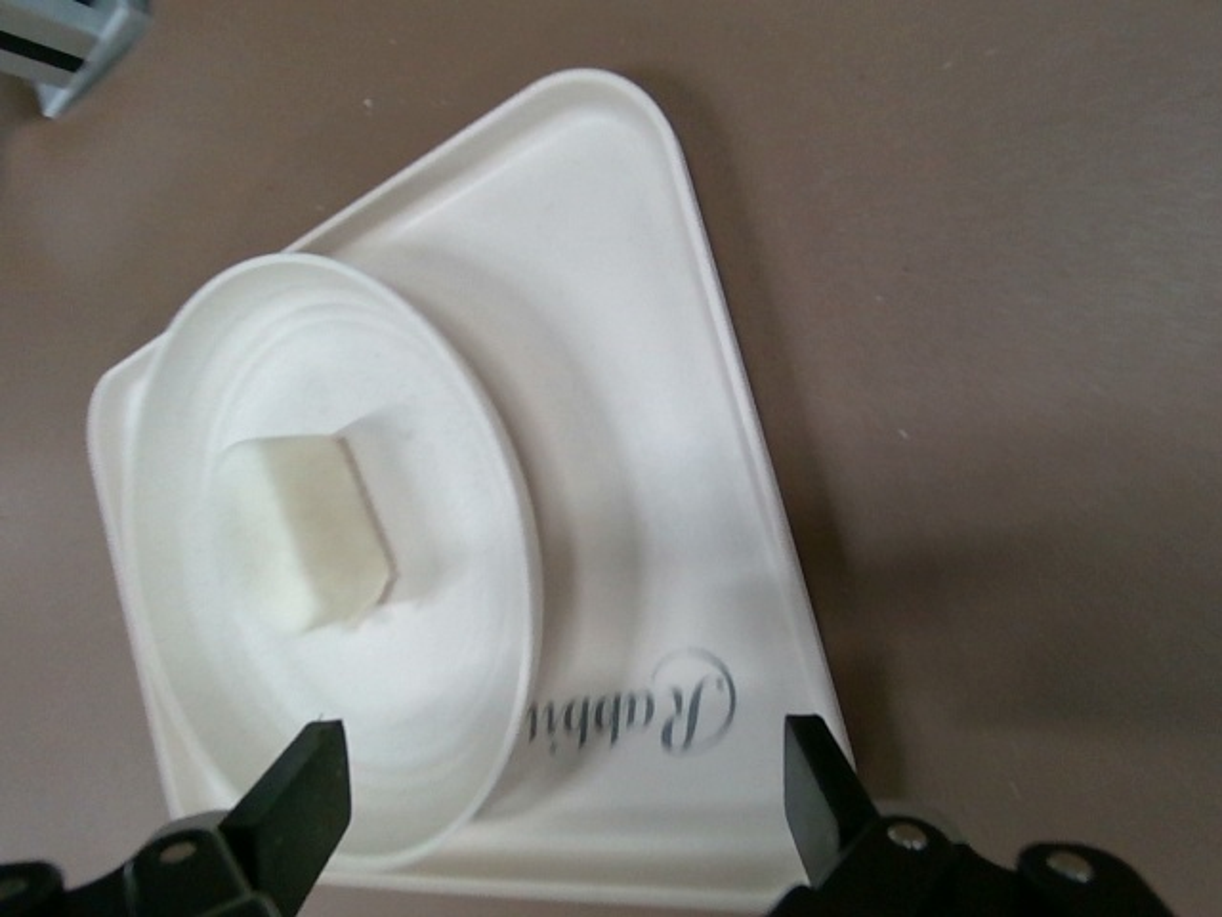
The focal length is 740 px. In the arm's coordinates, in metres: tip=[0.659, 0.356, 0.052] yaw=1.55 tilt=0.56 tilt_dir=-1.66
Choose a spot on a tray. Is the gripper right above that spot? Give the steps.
Tray: at (650, 423)
Going straight down, the gripper lands at: (669, 663)
Offset right in the picture ≈ -0.004 m
Offset up in the picture ≈ 0.066 m
Picture right, in the arm's axes = (cos(yaw), sin(yaw)) = (cos(1.55), sin(1.55)) = (0.021, 1.000)
Picture up, in the arm's axes = (-sin(yaw), cos(yaw)) = (-1.000, 0.021)
Move = offset right × picture right + offset up × picture up = -0.004 × (0.021, 1.000) + 0.066 × (-1.000, 0.021) = (-0.066, -0.003) m
Target = tip + move = (0.659, 0.356) + (-0.066, -0.003) = (0.593, 0.353) m
Length of the move = √((-0.066)² + (-0.003)²) = 0.066 m
Lined up (within 0.02 m)? 0.066 ≥ 0.02, so no
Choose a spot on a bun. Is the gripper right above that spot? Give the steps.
Bun: at (308, 533)
Going straight down, the gripper lands at: (669, 663)
Offset right in the picture ≈ -0.103 m
Offset up in the picture ≈ 0.033 m
Picture right, in the arm's axes = (cos(yaw), sin(yaw)) = (cos(1.55), sin(1.55)) = (0.021, 1.000)
Picture up, in the arm's axes = (-sin(yaw), cos(yaw)) = (-1.000, 0.021)
Move = offset right × picture right + offset up × picture up = -0.103 × (0.021, 1.000) + 0.033 × (-1.000, 0.021) = (-0.035, -0.102) m
Target = tip + move = (0.659, 0.356) + (-0.035, -0.102) = (0.624, 0.254) m
Length of the move = √((-0.035)² + (-0.102)²) = 0.108 m
Lined up (within 0.02 m)? 0.108 ≥ 0.02, so no
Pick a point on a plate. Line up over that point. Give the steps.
Plate: at (442, 497)
Going straight down, the gripper lands at: (669, 663)
Offset right in the picture ≈ -0.081 m
Offset up in the picture ≈ 0.041 m
Picture right, in the arm's axes = (cos(yaw), sin(yaw)) = (cos(1.55), sin(1.55)) = (0.021, 1.000)
Picture up, in the arm's axes = (-sin(yaw), cos(yaw)) = (-1.000, 0.021)
Move = offset right × picture right + offset up × picture up = -0.081 × (0.021, 1.000) + 0.041 × (-1.000, 0.021) = (-0.043, -0.080) m
Target = tip + move = (0.659, 0.356) + (-0.043, -0.080) = (0.616, 0.276) m
Length of the move = √((-0.043)² + (-0.080)²) = 0.091 m
Lined up before moving (within 0.02 m)? 0.091 ≥ 0.02, so no
